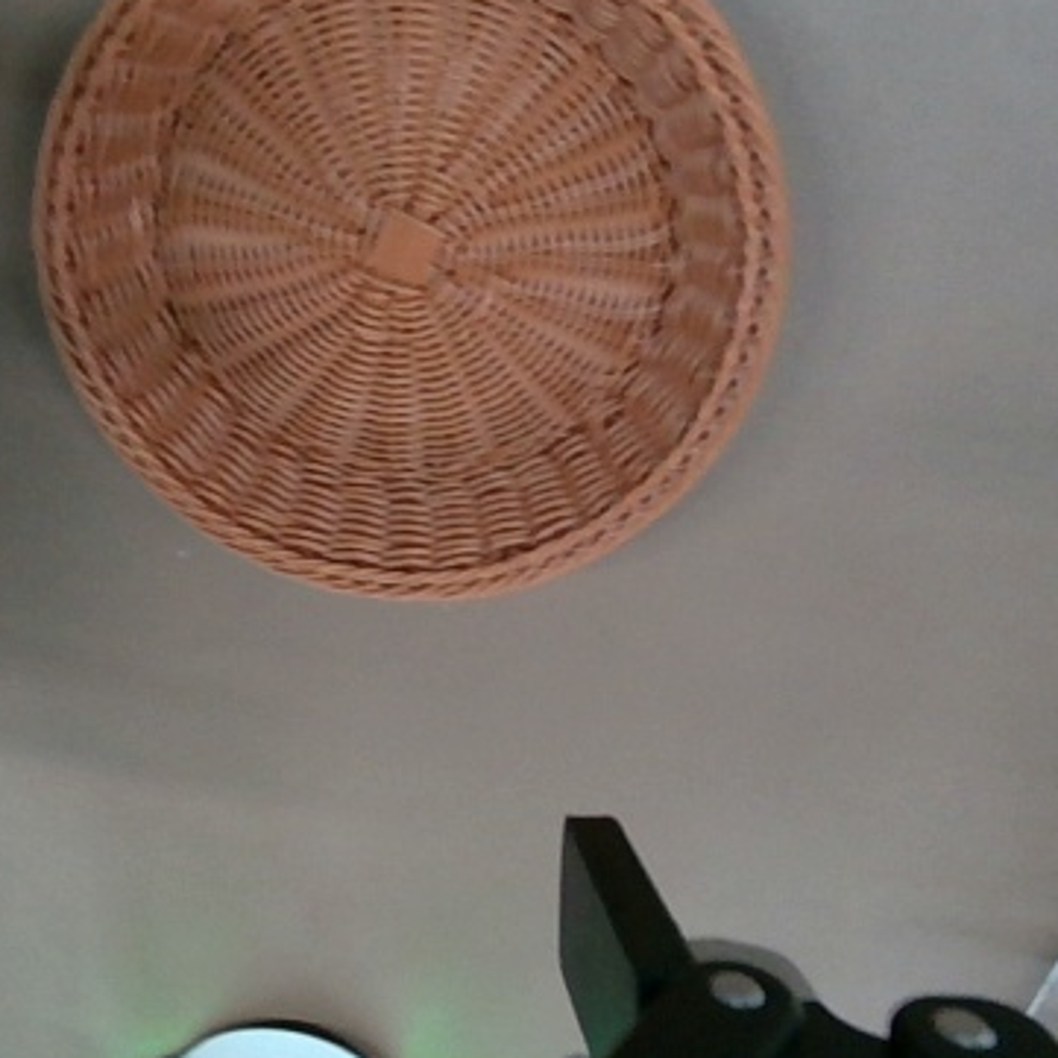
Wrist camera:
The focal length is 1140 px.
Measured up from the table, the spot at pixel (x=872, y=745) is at 0 mm.
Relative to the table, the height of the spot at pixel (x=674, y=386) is 40 mm.
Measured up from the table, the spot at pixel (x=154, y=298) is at 21 mm.
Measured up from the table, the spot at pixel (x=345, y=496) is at 26 mm.
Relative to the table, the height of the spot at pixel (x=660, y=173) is 19 mm.
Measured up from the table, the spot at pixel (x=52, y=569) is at 0 mm.
